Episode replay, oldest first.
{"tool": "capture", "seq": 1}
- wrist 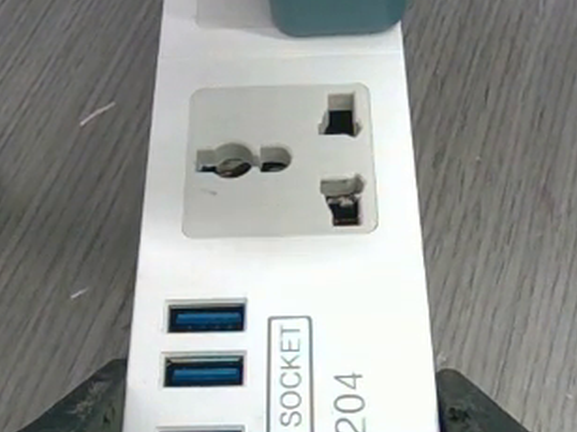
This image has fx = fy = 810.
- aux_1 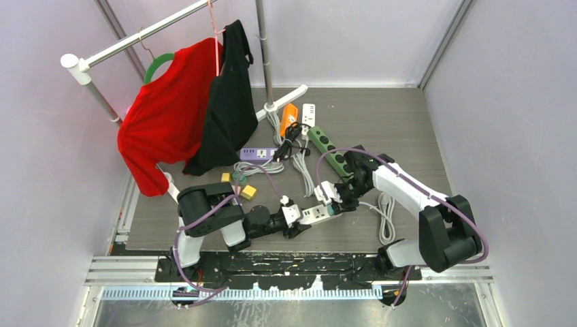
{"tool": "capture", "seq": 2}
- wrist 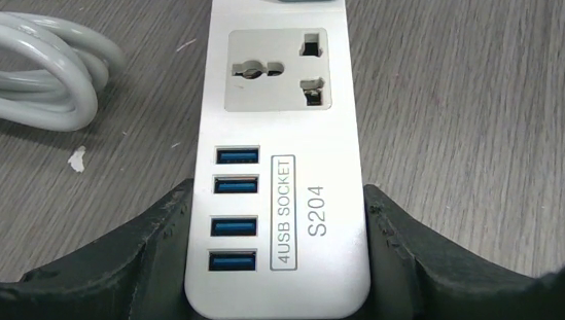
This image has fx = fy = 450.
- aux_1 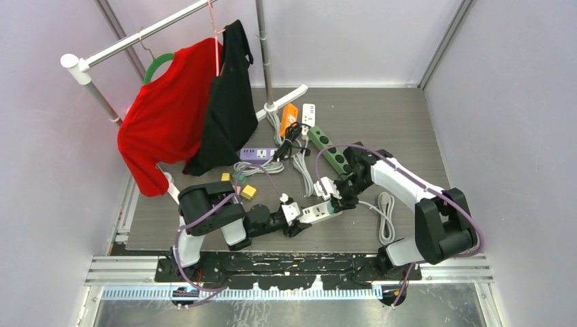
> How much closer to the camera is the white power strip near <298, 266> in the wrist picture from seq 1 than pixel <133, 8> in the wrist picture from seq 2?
0.068 meters
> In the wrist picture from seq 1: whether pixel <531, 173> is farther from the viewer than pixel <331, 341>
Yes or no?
yes
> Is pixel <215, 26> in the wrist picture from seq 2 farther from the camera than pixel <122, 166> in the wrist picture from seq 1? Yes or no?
no
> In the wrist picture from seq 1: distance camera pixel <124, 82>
0.203 meters
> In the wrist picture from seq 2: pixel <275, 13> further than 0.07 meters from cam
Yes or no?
yes
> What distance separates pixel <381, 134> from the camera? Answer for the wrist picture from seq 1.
0.148 meters
